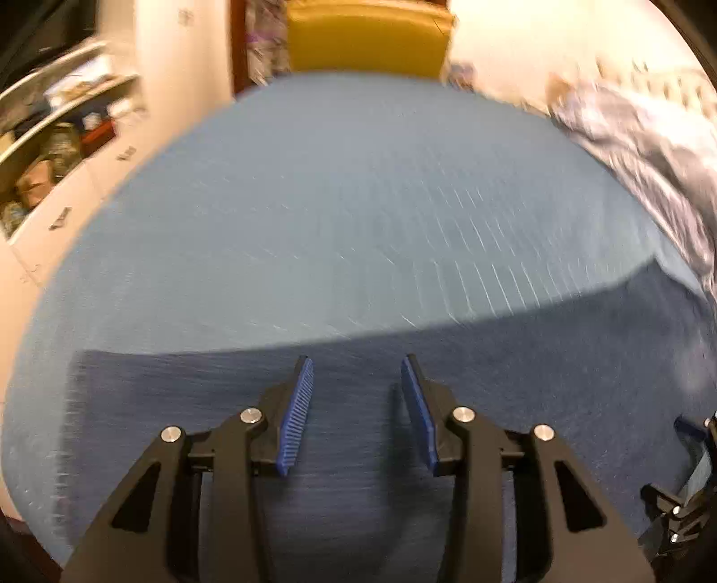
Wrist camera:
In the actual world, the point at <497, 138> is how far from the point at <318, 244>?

Roughly 21.5 inches

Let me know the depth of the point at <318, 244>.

Roughly 8.6 inches

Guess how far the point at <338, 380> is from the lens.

Roughly 5.5 inches

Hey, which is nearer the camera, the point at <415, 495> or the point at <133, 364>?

The point at <415, 495>

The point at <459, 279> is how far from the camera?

Roughly 8.1 inches

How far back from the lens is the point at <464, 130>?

Roughly 19.3 inches

